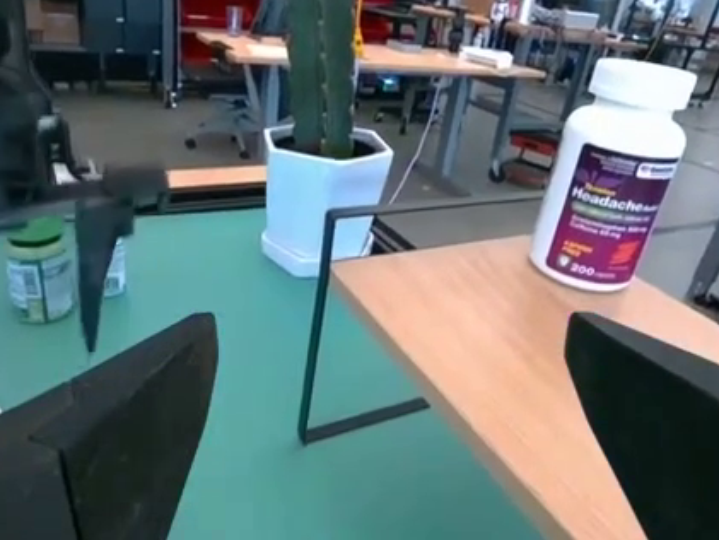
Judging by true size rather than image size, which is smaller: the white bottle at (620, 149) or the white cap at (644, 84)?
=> the white cap
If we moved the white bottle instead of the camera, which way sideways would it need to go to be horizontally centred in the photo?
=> left
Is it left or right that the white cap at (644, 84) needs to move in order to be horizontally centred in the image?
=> left
